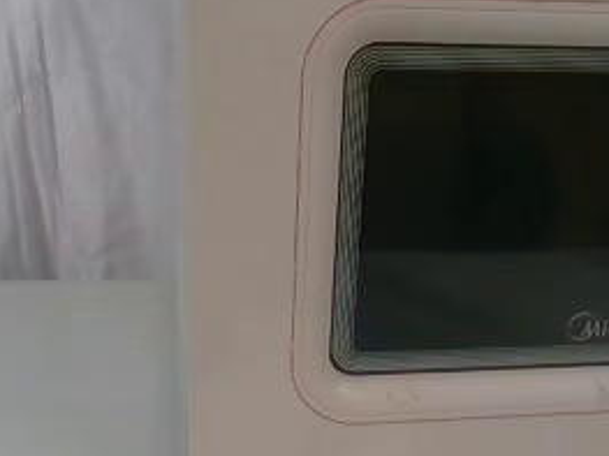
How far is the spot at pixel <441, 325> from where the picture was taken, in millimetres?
352
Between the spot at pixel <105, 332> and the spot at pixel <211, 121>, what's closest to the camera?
spot at pixel <211, 121>
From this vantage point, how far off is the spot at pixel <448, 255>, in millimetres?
342
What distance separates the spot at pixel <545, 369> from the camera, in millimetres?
365
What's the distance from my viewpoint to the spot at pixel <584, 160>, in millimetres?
339
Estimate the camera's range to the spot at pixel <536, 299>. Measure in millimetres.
356
